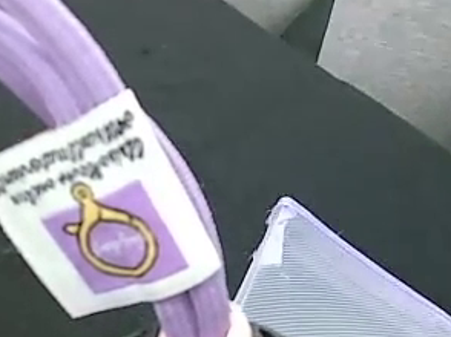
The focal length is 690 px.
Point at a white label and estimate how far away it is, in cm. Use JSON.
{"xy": [89, 201], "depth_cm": 10.1}
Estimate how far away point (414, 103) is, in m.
0.620
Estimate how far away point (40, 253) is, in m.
0.106
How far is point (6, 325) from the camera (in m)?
0.298
